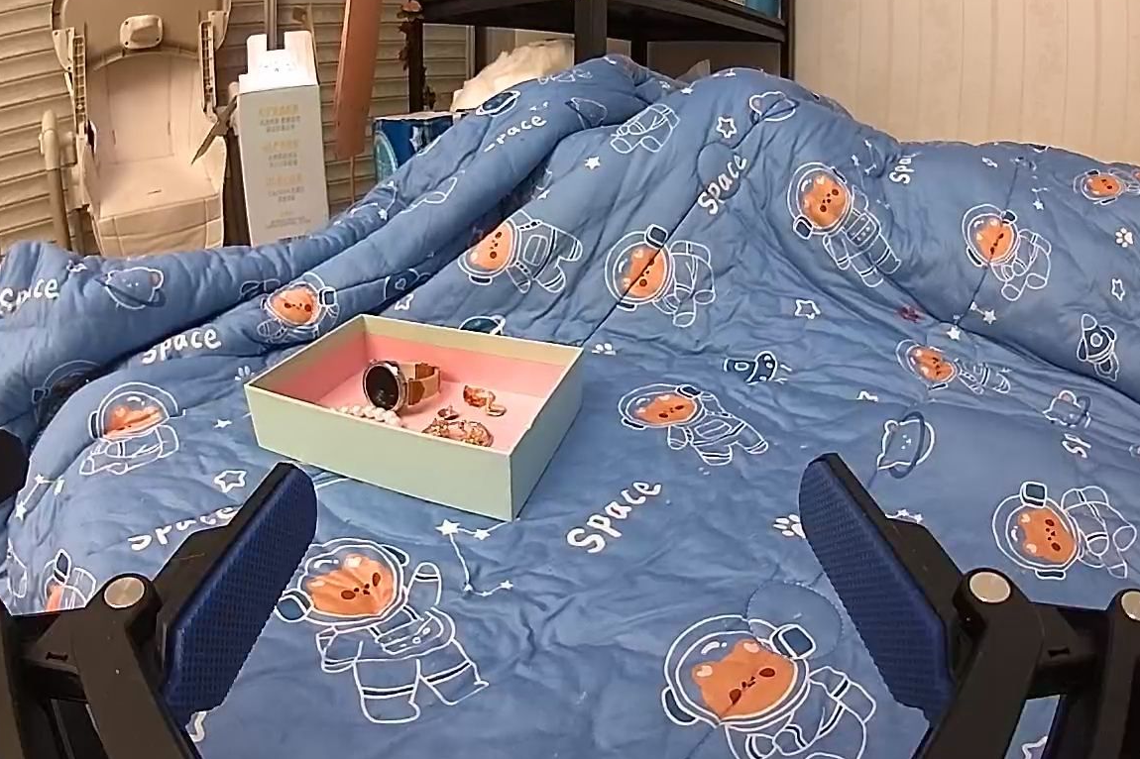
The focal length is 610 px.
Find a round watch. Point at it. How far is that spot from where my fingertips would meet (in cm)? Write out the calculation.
Where the fingertips would meet: pixel (564, 457), depth ≈ 12.9 cm
Round watch: pixel (392, 383), depth ≈ 43.1 cm
Forward = object depth - fingertip depth = 43.1 - 12.9 = 30.2 cm
Right of the fingertips ≈ -12.4 cm
Down from the fingertips ≈ 3.3 cm
Total distance = √(forward² + right² + down²) = √(30.2² + (-12.4)² + 3.3²) = 32.8 cm
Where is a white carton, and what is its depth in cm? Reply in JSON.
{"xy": [282, 173], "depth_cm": 74.2}
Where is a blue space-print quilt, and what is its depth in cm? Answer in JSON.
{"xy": [1075, 366], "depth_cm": 41.7}
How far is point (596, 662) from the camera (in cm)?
23.3
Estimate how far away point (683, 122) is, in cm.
58.4
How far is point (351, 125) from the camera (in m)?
0.985
